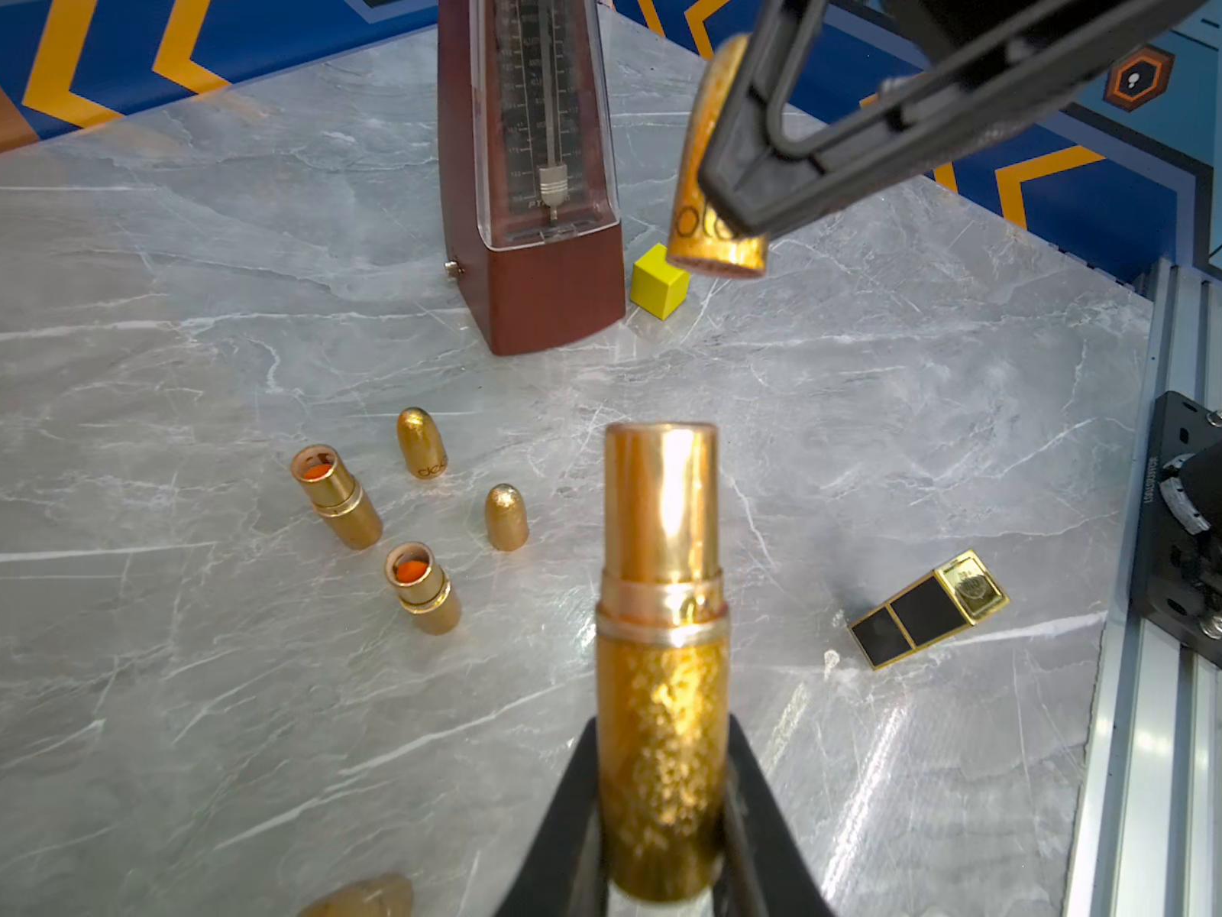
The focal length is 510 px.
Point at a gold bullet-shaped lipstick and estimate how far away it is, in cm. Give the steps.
Position in the image: (661, 641)
Opposite edges: (596, 662), (728, 662)
Span in the image = 728 - 596 = 132 px
Real span ≈ 1.8 cm
Depth = focal length * real span / span in the image = 510 * 1.8 / 132 = 7.0 cm
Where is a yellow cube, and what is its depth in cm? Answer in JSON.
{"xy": [661, 284], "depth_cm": 33.4}
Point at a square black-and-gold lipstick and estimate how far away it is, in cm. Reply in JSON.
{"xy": [957, 597], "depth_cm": 19.8}
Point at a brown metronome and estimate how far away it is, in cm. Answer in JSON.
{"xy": [529, 189], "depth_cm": 26.1}
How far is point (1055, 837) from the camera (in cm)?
23.0
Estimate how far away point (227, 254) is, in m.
0.321
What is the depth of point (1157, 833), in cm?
23.9
